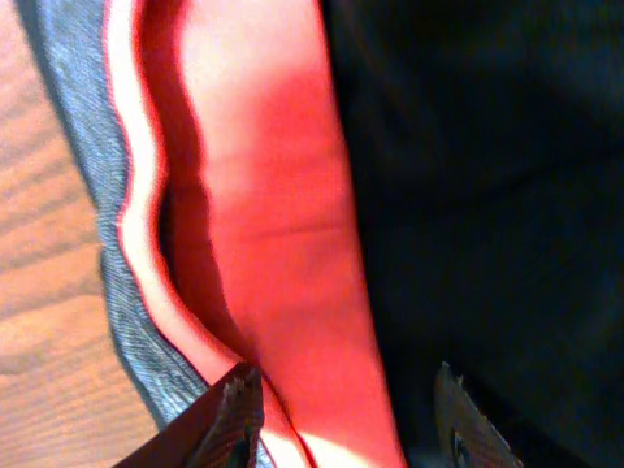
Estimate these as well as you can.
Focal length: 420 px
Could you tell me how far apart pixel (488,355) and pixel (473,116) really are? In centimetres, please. 5.1 centimetres
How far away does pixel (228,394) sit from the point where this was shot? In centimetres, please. It's 7.7 centimetres away.
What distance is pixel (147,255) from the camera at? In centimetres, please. Somewhere near 11.6 centimetres.
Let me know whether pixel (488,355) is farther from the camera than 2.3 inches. Yes.
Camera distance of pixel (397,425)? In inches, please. Around 3.9 inches.
